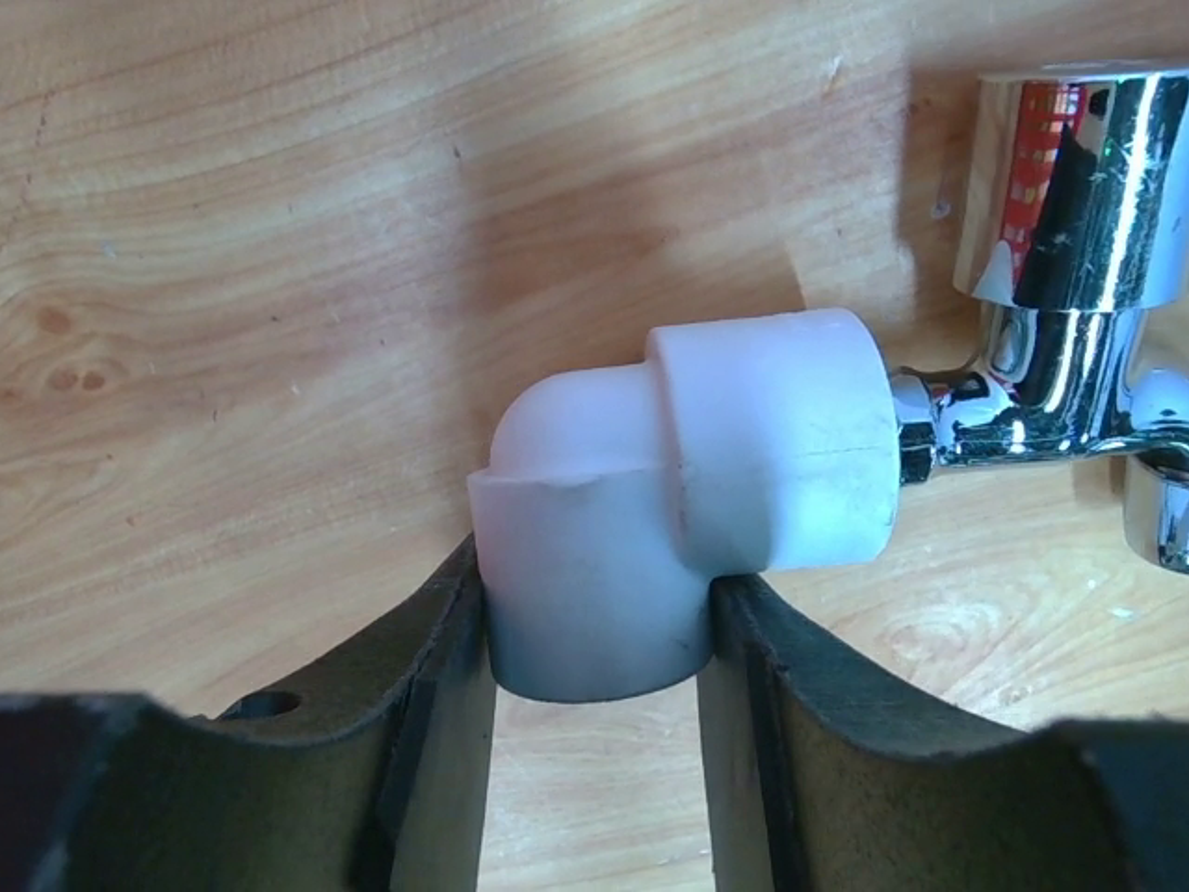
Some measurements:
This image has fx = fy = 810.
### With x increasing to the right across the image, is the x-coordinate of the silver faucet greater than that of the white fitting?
yes

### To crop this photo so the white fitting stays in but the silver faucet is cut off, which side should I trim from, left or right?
right

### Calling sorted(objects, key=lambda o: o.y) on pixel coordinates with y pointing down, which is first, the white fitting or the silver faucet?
the silver faucet

